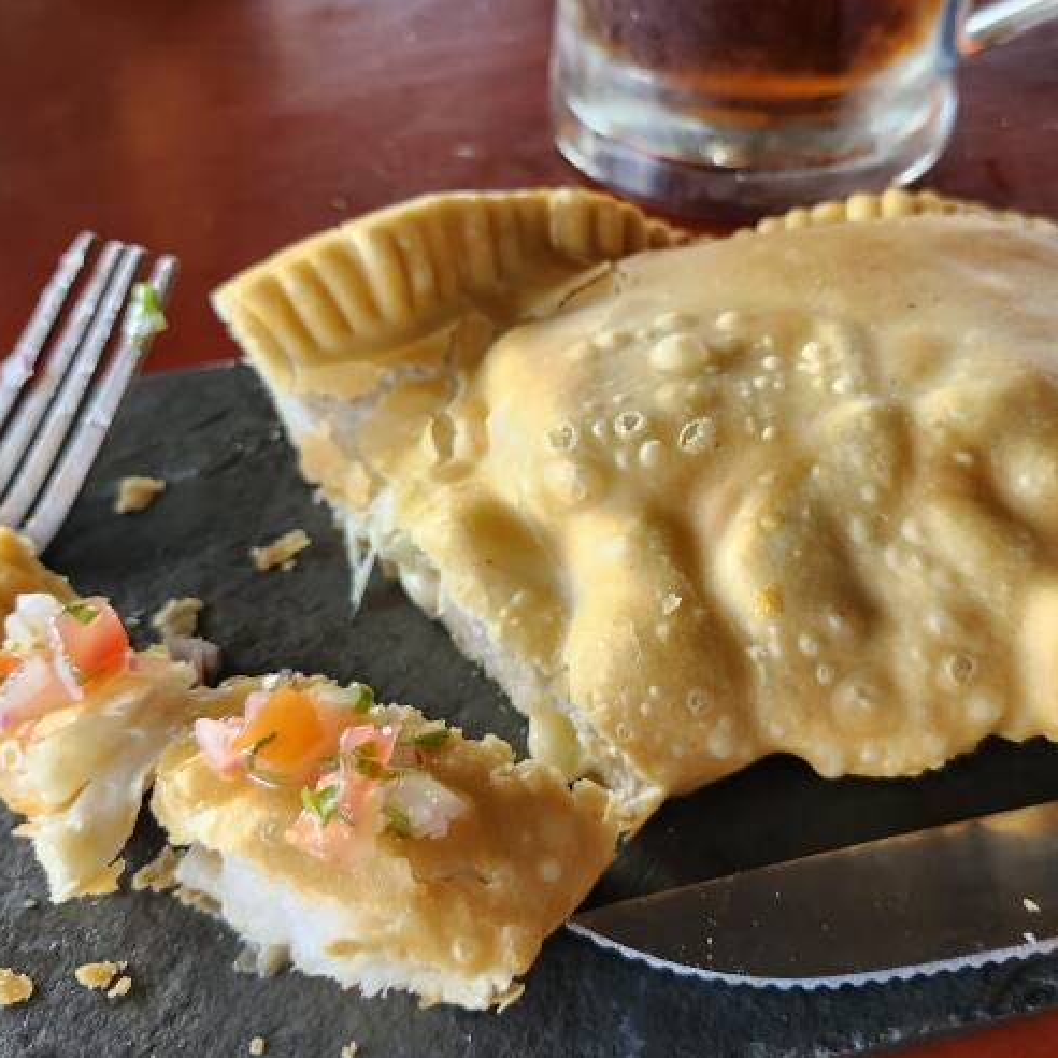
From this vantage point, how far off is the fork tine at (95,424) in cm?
25.2 centimetres
